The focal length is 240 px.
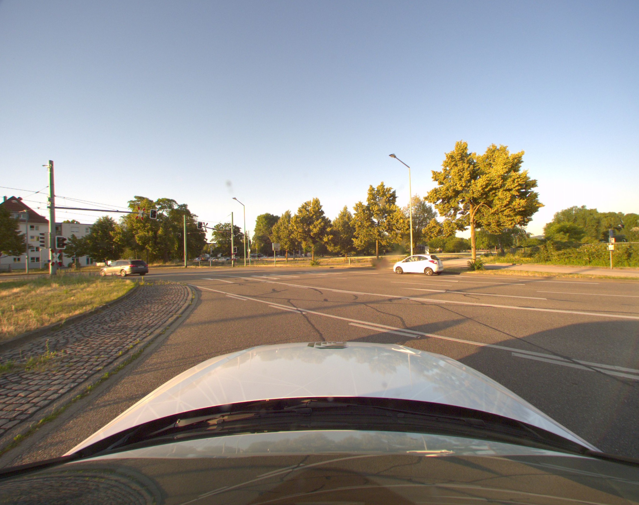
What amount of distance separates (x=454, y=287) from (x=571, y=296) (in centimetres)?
360

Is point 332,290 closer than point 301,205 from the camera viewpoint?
Yes

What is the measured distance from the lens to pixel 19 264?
59.4m

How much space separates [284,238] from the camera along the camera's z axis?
4571cm

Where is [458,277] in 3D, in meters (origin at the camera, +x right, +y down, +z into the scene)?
(8.53, 1.64, 15.18)

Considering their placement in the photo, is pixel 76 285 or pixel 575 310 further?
pixel 76 285

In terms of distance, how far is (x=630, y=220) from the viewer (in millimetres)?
67509

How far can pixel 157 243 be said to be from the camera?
40079 mm

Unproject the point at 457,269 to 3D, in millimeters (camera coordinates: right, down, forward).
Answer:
(10740, 1487, 19275)

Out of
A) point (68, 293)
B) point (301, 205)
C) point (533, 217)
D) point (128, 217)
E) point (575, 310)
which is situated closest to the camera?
point (575, 310)

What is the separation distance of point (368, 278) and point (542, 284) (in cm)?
863

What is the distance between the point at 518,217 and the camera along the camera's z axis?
640 inches

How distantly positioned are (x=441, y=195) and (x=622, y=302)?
13.9 metres

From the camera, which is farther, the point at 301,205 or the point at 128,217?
the point at 128,217

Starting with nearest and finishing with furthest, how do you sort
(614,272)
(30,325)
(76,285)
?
(30,325)
(76,285)
(614,272)

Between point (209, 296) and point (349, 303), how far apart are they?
18.0 feet

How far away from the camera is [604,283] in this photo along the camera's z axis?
11584 mm

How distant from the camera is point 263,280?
47.6 ft

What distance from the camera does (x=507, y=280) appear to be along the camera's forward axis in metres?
13.2

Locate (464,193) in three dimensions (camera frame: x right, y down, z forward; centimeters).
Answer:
(1050, -423, 1791)

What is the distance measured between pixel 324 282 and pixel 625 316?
33.9ft

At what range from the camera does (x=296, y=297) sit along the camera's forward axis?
8636mm

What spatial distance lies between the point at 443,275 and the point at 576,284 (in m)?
6.50
